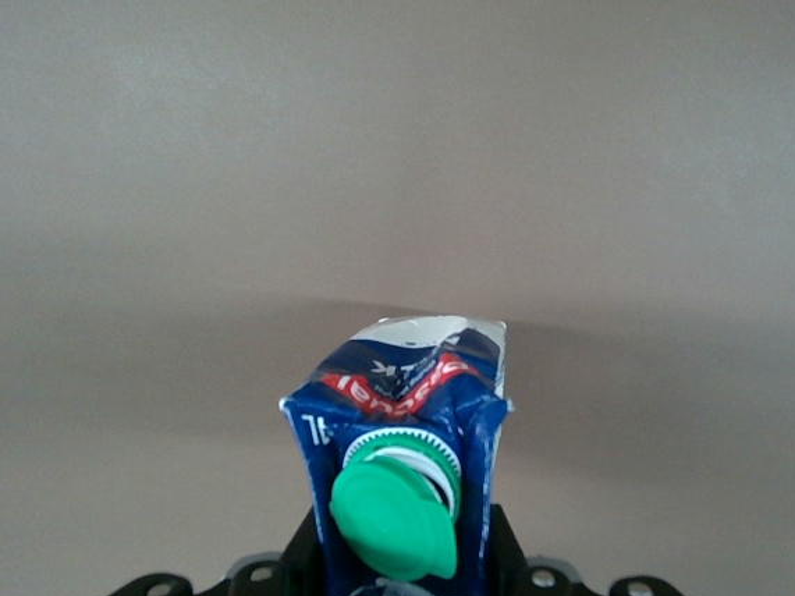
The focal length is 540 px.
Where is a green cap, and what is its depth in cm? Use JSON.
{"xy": [387, 511], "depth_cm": 12.4}
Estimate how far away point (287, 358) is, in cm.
36.7
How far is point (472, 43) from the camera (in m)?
0.319
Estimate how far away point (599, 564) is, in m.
0.415
